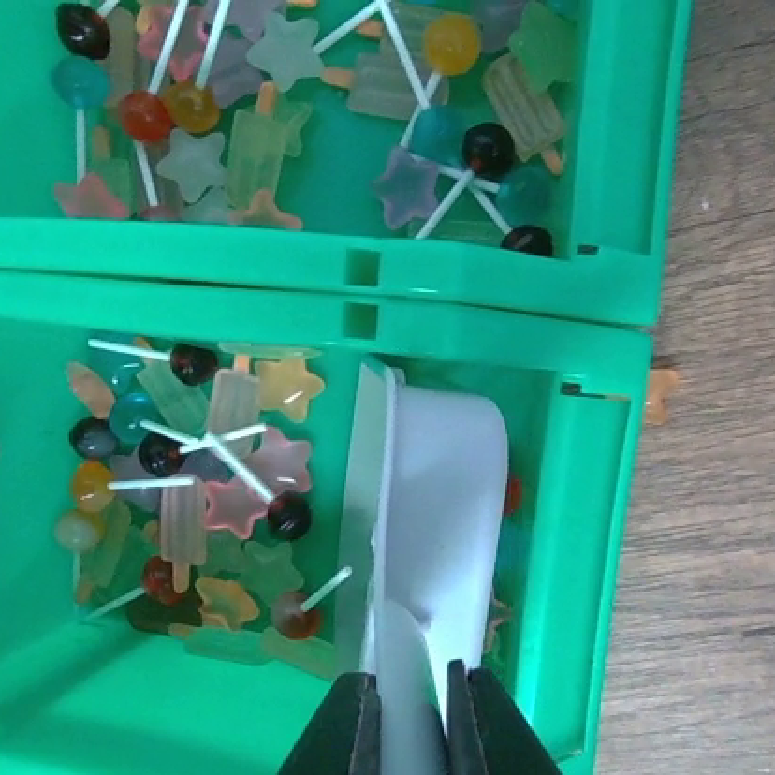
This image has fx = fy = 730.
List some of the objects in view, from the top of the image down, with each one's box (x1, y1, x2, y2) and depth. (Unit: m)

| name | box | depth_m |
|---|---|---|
| green star charm | [509, 0, 577, 94] | 0.187 |
| pink star charm | [137, 6, 210, 82] | 0.210 |
| yellow lollipop | [423, 13, 481, 77] | 0.188 |
| blue lollipop | [410, 105, 466, 167] | 0.195 |
| purple star charm | [373, 146, 438, 230] | 0.200 |
| blue lollipop | [496, 165, 554, 225] | 0.195 |
| pink star charm | [54, 174, 129, 219] | 0.215 |
| orange star charm | [232, 189, 303, 230] | 0.208 |
| pink star charm | [247, 427, 313, 494] | 0.220 |
| pink star charm | [204, 477, 268, 539] | 0.225 |
| green star charm | [240, 541, 303, 607] | 0.226 |

